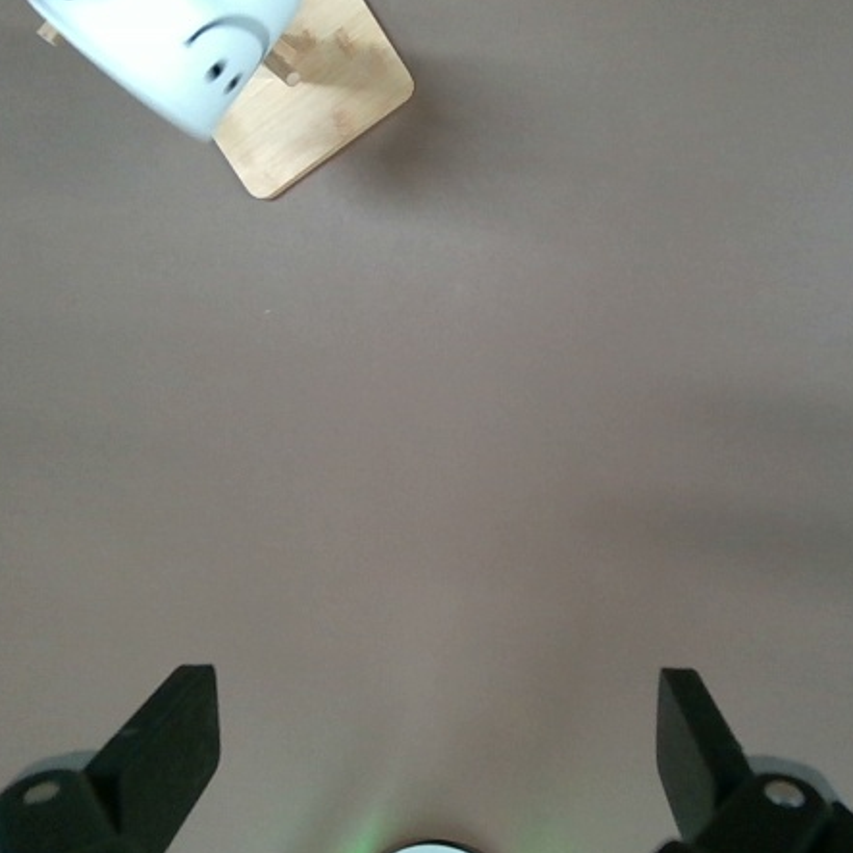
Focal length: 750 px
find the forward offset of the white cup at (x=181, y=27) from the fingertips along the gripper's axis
17.5 cm
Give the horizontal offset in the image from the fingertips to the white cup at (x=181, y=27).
Left 12.1 cm
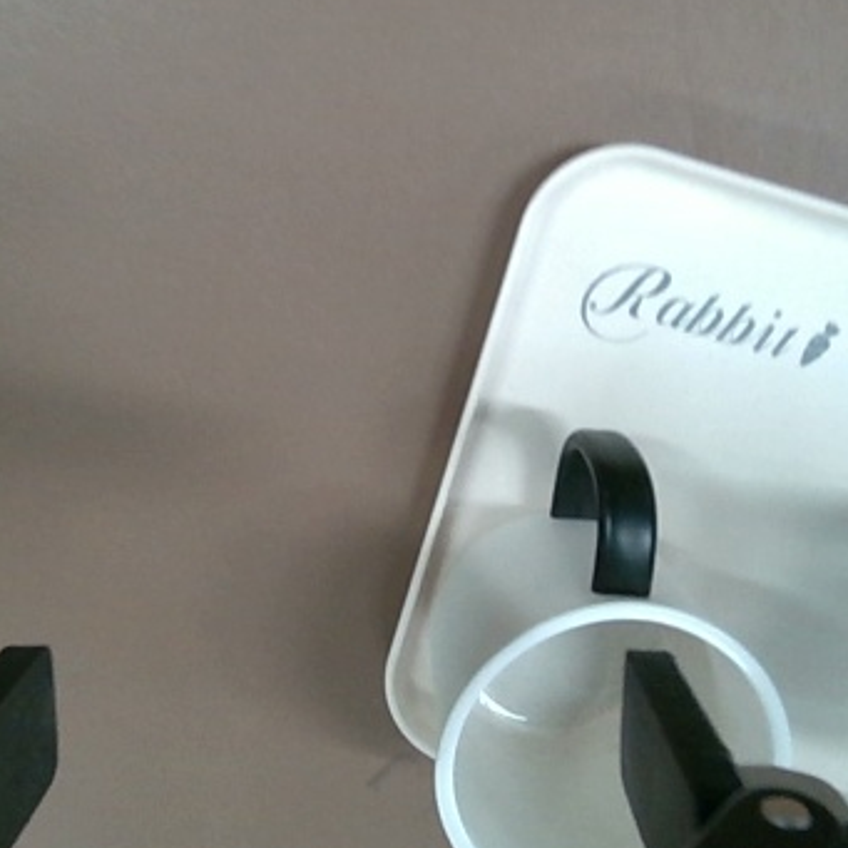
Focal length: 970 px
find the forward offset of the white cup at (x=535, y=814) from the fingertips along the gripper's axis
12.4 cm
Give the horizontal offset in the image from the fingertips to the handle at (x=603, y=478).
Right 6.6 cm
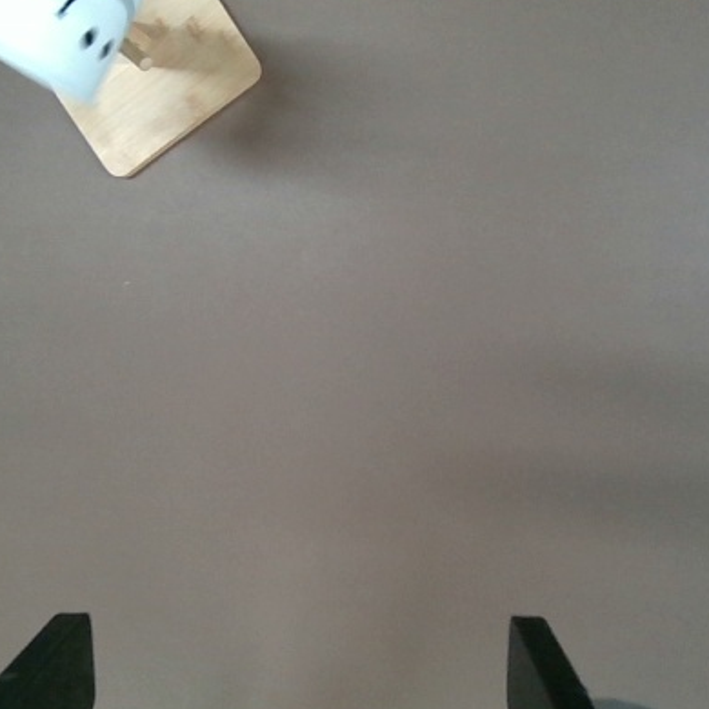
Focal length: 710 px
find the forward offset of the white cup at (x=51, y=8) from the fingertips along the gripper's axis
18.3 cm
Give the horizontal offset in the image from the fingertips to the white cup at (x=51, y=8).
Left 12.8 cm
